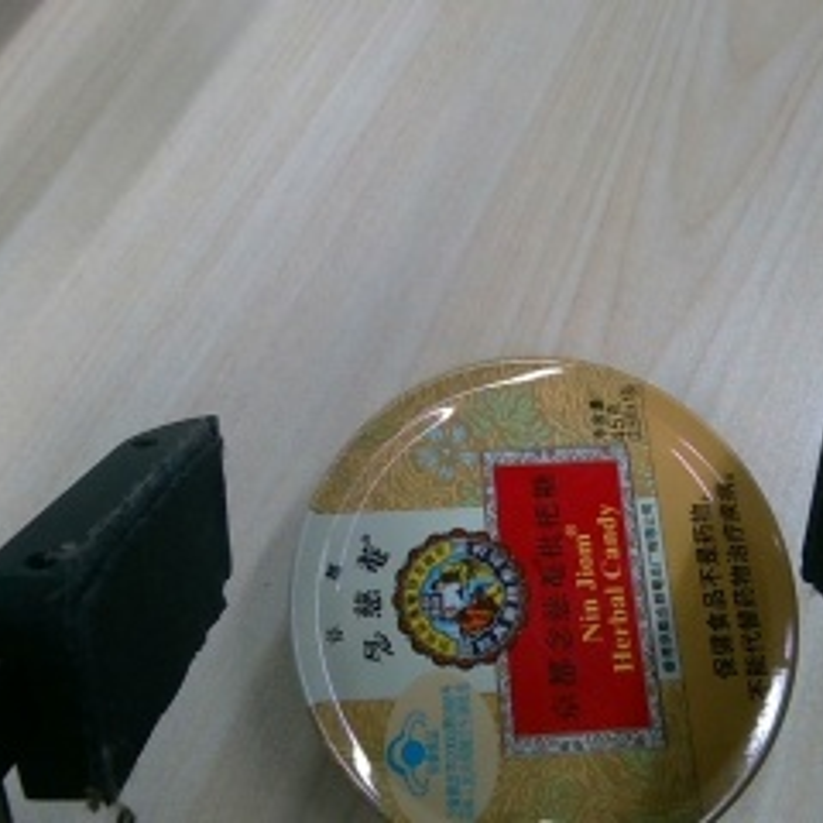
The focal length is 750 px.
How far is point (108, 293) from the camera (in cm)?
14.0
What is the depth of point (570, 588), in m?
0.102
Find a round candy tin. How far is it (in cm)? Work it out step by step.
Position in the image: (546, 591)
Edges: (293, 589), (793, 589)
Size in pixels = 793 - 293 = 500 px
Actual size ≈ 6.9 cm
Distance = focal length × actual size / size in pixels = 750 × 6.9 / 500 = 10.3 cm
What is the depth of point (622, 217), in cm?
14.9
